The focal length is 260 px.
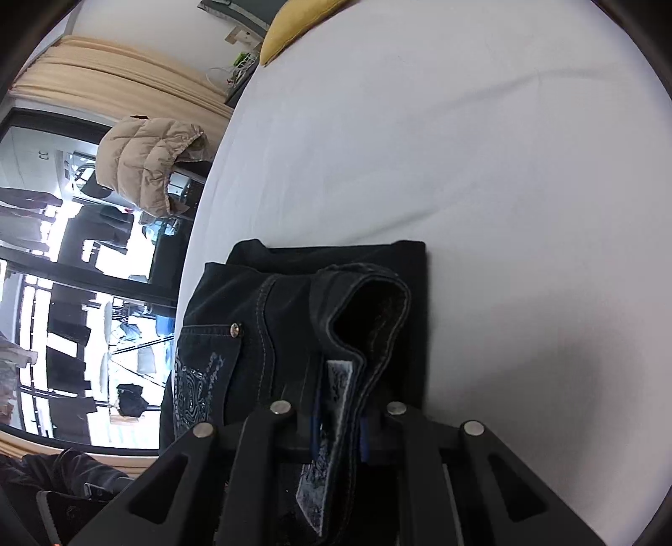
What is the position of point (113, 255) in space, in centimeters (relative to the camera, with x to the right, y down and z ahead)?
(-226.3, -36.7, 191.8)

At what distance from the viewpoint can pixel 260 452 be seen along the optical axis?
0.061 m

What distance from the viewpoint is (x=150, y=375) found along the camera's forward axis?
1.958 metres

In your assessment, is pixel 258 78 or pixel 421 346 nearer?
pixel 421 346

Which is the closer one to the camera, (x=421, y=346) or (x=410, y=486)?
(x=410, y=486)

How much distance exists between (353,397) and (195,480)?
0.066 metres

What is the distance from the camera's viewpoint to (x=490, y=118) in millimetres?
126

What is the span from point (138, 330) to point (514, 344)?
8.905ft

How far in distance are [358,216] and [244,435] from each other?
0.170 m

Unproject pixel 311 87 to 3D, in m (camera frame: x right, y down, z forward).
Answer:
(-0.037, -0.324, 0.318)

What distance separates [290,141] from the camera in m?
0.305

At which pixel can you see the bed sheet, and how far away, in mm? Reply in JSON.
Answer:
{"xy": [462, 168], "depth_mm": 139}

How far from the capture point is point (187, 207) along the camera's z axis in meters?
1.363

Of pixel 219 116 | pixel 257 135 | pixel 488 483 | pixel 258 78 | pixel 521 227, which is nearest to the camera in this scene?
pixel 488 483

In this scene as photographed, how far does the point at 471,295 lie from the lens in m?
0.121

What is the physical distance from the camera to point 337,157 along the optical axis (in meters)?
0.229

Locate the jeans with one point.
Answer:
(261, 336)

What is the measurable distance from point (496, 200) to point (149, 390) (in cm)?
281.1

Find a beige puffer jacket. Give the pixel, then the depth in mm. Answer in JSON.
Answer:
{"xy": [147, 164], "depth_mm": 940}

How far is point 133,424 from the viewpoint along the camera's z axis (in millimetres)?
1690
